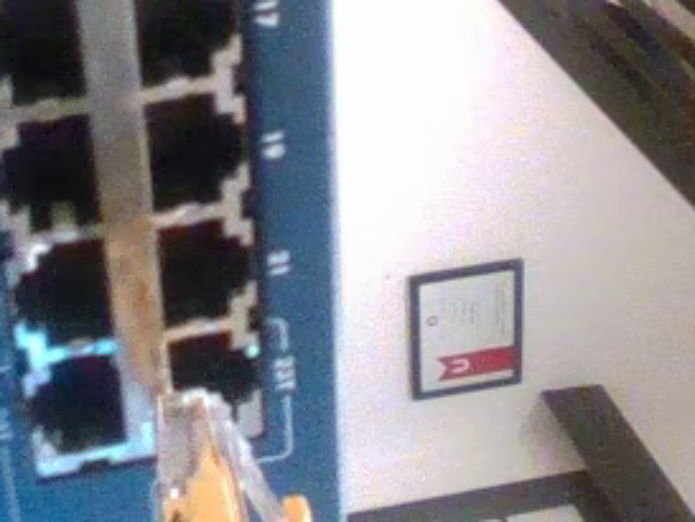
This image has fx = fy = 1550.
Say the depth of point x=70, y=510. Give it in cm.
Roughly 16.7 centimeters.
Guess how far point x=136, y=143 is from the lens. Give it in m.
0.147 meters from the camera.
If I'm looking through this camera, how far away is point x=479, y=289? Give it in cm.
About 431.9 centimeters.
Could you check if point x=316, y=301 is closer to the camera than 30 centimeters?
yep
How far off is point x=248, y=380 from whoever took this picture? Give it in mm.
166 millimeters from the camera.
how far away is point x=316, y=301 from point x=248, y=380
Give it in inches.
About 0.5 inches.
